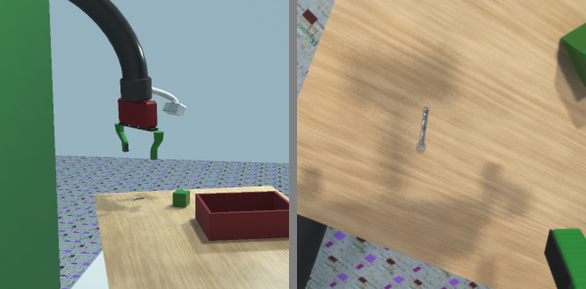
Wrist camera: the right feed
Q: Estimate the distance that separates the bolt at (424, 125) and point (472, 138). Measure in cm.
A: ~3.1 cm.
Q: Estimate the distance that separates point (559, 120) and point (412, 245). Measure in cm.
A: ~13.4 cm.
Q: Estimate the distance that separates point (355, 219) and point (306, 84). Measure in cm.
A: ~10.0 cm.
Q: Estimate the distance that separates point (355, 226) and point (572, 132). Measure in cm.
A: ~15.6 cm.
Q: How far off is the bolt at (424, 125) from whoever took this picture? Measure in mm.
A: ~205 mm.
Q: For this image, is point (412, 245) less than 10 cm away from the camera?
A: No.
